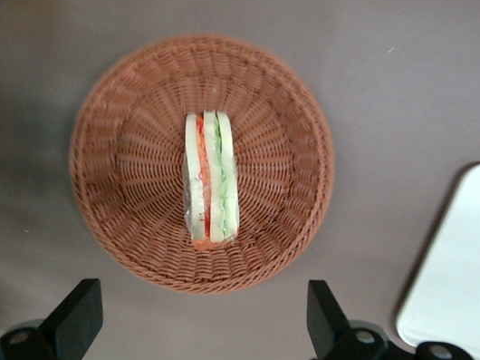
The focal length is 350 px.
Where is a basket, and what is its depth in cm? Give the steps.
Position in the image: (122, 131)
Opposite edges: (70, 164), (333, 164)
Apparent size = 333 - 70 = 263 px
Physical size ~ 29.3 cm
Depth = focal length * physical size / apparent size = 350 * 29.3 / 263 = 39.0 cm
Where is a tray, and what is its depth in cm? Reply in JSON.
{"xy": [475, 277], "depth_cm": 45.7}
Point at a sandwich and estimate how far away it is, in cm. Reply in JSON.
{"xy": [209, 181], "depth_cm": 35.2}
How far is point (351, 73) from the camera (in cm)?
41.4
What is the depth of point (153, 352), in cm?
50.6
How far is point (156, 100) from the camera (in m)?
0.42
